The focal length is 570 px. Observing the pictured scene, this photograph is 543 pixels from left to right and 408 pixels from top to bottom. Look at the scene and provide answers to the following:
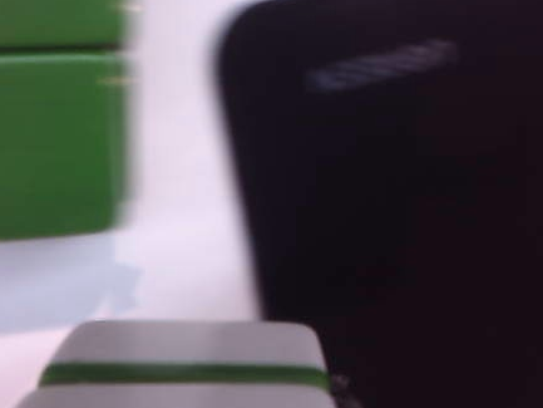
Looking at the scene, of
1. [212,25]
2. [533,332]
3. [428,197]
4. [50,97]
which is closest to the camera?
[50,97]

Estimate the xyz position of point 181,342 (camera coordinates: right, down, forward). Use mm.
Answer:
(-14, 22, 90)

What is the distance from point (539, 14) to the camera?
0.151 m

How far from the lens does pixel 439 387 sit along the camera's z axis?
184mm

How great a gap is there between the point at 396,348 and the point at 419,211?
0.044 metres

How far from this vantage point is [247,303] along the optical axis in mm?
163

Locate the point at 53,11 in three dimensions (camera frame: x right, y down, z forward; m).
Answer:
(-0.035, -0.031, 0.089)

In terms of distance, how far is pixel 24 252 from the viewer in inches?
5.71

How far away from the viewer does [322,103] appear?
146 mm

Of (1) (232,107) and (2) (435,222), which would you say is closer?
(1) (232,107)

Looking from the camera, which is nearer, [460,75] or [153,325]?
[153,325]

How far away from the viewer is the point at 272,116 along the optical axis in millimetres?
144

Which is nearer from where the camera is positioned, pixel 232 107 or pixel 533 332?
pixel 232 107

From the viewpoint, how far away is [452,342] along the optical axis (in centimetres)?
17.9

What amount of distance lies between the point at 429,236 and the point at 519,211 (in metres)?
0.028

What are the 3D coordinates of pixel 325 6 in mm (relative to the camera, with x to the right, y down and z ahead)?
(13, -48, 138)

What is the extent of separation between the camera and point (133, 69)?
13.7 cm

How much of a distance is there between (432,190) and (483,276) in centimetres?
3.4

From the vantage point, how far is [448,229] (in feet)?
0.545

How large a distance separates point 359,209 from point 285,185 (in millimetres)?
23

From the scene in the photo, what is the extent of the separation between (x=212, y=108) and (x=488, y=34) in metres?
0.074

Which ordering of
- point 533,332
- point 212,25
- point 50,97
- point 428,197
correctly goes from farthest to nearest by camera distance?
point 533,332 > point 428,197 > point 212,25 > point 50,97
